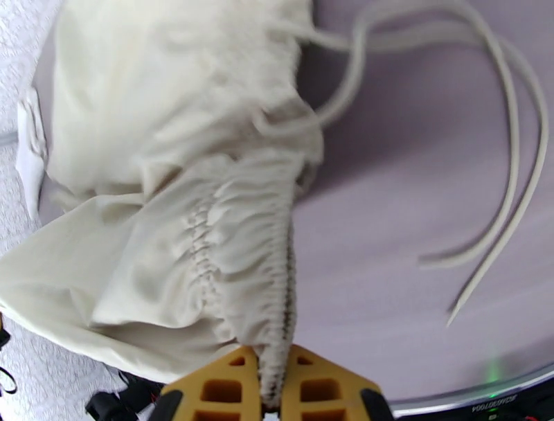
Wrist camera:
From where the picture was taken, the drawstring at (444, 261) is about 5.8 inches away.
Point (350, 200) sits 6.6 inches from the camera.
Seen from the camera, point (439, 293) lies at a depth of 6.1 inches.
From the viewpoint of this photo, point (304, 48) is 6.0 inches away.
